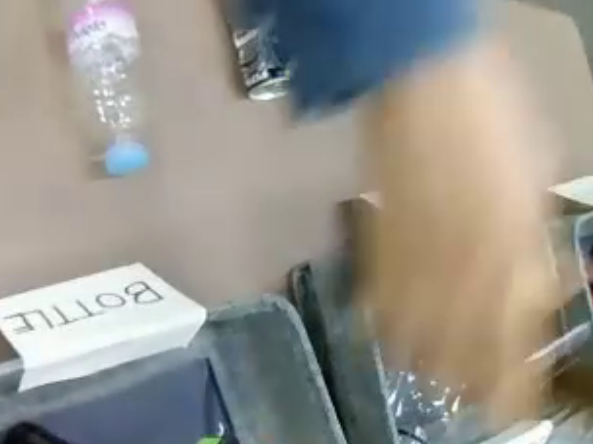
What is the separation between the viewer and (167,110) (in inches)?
23.94

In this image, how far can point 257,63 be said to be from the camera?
634mm

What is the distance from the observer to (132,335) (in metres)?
0.451

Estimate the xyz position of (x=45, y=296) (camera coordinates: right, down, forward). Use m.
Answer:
(-0.180, 0.050, 0.487)

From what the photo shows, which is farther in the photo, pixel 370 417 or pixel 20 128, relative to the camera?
pixel 370 417

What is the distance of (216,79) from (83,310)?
268mm

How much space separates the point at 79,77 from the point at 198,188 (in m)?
0.140

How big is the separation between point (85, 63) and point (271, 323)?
252mm

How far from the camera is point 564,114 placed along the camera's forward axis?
1015mm

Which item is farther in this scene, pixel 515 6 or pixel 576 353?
pixel 515 6

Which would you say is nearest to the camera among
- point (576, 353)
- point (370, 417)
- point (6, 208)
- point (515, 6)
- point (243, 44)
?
point (6, 208)

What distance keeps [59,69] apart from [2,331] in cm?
22.6

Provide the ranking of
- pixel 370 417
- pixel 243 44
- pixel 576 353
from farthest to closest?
pixel 576 353 → pixel 243 44 → pixel 370 417

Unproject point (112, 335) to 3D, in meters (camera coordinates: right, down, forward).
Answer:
(-0.120, 0.071, 0.445)

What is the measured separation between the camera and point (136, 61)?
58.8 cm

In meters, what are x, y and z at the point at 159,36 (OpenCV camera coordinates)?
(-0.125, -0.167, 0.619)

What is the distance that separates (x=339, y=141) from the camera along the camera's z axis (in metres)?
0.720

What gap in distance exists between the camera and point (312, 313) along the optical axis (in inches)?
24.44

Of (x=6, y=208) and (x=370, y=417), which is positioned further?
(x=370, y=417)

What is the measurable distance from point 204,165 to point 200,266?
9.0cm

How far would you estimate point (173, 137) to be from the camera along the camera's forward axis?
60.6 cm

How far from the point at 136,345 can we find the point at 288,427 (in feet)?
0.506

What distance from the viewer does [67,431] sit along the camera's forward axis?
1.600 feet
